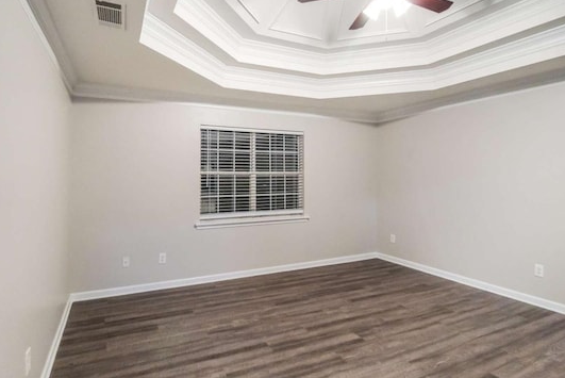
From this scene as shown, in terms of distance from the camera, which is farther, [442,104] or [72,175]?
[442,104]

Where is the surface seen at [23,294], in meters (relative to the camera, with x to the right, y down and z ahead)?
(-1.35, 0.55, 1.53)

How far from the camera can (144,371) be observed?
83.7 inches

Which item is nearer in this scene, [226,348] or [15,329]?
[15,329]

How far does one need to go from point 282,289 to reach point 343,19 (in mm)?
3104

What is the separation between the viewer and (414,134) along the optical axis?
4.68 meters

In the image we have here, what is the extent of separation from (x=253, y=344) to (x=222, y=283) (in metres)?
1.50

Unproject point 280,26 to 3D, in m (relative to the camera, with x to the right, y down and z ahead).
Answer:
(-0.03, -1.65, 3.00)

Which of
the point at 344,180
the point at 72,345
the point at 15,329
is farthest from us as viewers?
the point at 344,180

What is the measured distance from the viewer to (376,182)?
17.4 feet

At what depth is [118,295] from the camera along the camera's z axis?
3.43m

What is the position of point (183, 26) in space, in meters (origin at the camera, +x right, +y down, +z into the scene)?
(-0.84, -1.37, 2.46)

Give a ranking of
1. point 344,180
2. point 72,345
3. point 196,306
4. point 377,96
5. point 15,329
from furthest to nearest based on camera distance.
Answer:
point 344,180
point 377,96
point 196,306
point 72,345
point 15,329

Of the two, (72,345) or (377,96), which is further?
(377,96)

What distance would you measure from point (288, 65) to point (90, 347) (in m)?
3.36

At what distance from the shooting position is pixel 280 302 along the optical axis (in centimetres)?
334

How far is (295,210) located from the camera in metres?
4.62

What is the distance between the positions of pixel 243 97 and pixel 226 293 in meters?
2.46

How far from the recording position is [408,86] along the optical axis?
12.4 ft

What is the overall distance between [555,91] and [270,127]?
10.6 ft

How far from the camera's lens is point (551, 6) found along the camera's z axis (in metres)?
2.55

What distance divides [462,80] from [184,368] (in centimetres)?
393

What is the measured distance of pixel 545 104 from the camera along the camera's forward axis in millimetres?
3331
